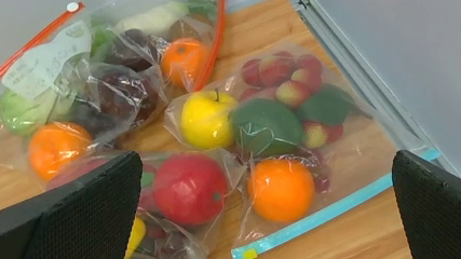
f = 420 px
(1) Measure how far the yellow fruit at pixel (205, 126) and the white label at pixel (32, 75) are from each other.
(a) 426 mm
(b) 238 mm
Solution: (b)
(2) What's nearer the camera in this picture, the red fruit at pixel (191, 183) or the white label?
(a) the red fruit
(b) the white label
Solution: (a)
(3) How wide is the red fruit at pixel (191, 183), so I know how far to open the claw?
(a) 49 mm
(b) 31 mm
(c) 78 mm
(d) 125 mm
Solution: (c)
(4) Tell me the distance between the camera and the yellow fruit at pixel (205, 126).
(a) 493 mm
(b) 734 mm
(c) 330 mm
(d) 221 mm
Solution: (a)
